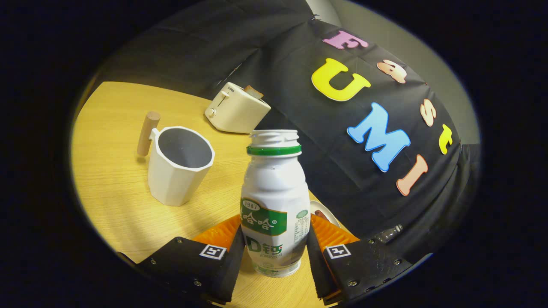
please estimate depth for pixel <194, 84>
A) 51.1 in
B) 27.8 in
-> B) 27.8 in
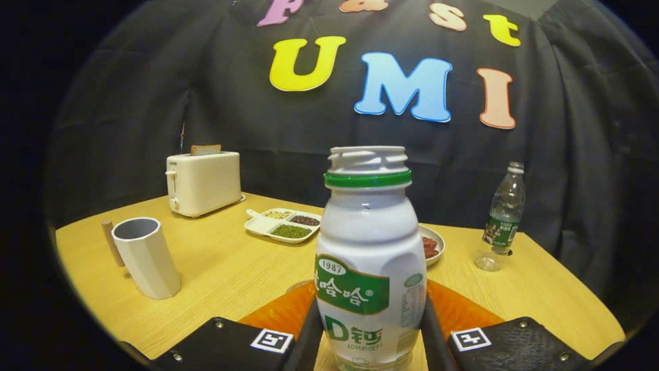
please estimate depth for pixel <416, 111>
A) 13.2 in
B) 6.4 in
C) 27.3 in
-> C) 27.3 in
